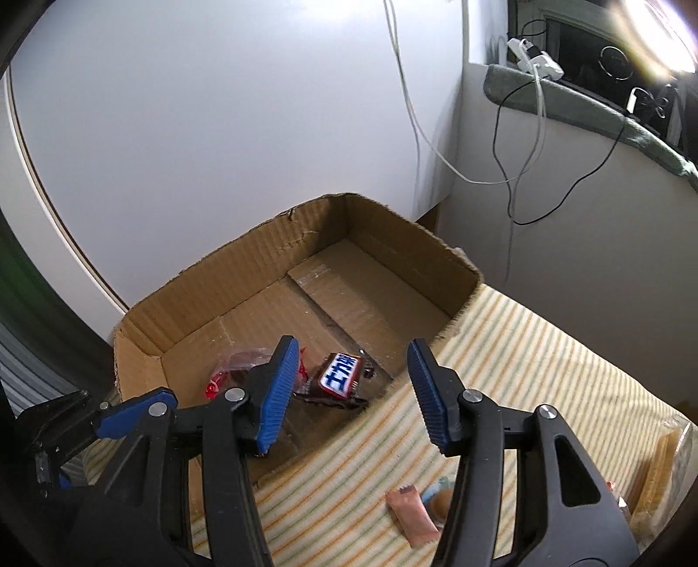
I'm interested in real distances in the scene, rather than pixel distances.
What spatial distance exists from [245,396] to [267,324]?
0.16m

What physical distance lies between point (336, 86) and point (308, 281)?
0.696 feet

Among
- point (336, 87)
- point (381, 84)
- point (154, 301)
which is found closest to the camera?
point (154, 301)

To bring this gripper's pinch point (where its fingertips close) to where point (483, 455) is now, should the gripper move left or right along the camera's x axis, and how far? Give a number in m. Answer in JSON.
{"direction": "right", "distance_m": 0.032}

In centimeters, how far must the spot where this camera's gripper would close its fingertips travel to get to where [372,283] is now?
12.6

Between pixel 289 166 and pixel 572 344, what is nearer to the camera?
pixel 572 344

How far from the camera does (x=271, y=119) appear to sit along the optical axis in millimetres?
213

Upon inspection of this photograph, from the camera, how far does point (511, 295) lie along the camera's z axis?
0.58m

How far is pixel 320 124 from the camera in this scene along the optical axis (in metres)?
0.26

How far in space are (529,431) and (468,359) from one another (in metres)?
0.14

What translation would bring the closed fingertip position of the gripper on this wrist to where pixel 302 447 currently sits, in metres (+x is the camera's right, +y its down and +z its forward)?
(-0.034, 0.081, 0.026)

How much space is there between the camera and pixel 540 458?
4.5cm

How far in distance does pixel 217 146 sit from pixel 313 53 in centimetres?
13.2

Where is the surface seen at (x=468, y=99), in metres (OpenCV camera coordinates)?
(0.229, -0.342, 0.405)

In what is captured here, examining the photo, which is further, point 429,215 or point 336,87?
point 429,215

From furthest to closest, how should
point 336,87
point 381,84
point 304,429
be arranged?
point 381,84, point 336,87, point 304,429

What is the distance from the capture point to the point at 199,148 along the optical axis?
17.9 centimetres

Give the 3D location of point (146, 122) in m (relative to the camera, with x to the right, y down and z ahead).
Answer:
(-0.153, -0.114, 0.132)

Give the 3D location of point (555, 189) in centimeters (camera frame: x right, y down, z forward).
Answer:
(38.3, -16.0, 37.8)

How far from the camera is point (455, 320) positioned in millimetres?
149

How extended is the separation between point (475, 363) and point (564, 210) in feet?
1.36

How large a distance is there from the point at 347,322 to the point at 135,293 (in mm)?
201

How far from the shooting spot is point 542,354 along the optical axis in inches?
7.23

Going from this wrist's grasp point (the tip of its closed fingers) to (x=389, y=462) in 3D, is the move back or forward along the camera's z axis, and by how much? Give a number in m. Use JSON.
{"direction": "forward", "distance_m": 0.020}

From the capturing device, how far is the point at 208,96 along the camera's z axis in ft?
0.52

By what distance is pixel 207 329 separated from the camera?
0.22m
